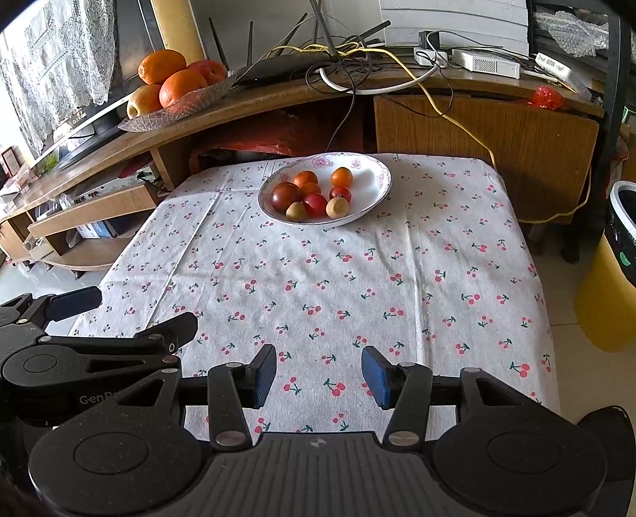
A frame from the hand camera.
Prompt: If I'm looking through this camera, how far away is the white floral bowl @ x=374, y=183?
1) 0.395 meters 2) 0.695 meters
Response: 1) 0.395 meters

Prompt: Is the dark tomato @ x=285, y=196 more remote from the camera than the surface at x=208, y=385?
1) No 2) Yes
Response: 2) Yes

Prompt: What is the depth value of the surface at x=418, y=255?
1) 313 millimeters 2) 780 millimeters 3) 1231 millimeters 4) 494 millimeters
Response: 1) 313 millimeters

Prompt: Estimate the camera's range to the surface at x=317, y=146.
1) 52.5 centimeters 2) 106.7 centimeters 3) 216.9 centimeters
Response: 1) 52.5 centimeters

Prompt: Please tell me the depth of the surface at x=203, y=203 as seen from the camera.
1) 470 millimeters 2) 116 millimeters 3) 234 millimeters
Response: 1) 470 millimeters

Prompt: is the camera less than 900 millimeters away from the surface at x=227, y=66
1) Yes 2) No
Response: 1) Yes

